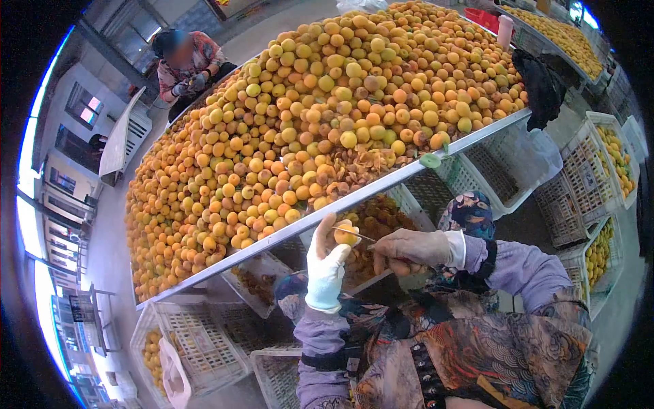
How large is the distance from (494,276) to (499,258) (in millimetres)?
31

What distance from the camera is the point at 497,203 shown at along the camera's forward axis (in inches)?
21.03

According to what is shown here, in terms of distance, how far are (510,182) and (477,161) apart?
20.1cm

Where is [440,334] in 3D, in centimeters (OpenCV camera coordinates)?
(17.0, 20.4, 26.4)

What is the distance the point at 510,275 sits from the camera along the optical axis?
0.773ft

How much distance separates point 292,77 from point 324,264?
555 mm

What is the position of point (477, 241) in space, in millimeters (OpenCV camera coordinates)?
(229, 52, 279)

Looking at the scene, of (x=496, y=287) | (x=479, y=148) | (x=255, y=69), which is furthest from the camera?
(x=479, y=148)

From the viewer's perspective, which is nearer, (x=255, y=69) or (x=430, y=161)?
(x=430, y=161)

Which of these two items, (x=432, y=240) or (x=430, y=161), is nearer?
(x=432, y=240)

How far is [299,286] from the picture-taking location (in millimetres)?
418

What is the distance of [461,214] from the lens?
0.38m

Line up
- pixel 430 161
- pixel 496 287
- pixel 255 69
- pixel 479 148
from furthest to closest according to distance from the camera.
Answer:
pixel 479 148 → pixel 255 69 → pixel 430 161 → pixel 496 287

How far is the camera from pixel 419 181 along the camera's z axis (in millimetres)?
894

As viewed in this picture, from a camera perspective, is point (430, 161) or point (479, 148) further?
point (479, 148)

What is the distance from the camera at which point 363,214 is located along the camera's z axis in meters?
0.80

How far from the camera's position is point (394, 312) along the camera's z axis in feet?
1.30

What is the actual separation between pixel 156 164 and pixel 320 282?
2.694ft

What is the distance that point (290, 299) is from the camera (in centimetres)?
40.4

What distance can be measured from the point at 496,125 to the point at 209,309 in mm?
1184

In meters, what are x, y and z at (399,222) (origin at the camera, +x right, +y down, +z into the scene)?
(0.228, 0.047, 0.724)

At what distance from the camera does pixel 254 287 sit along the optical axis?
36.17 inches

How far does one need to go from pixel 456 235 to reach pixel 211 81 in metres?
1.34
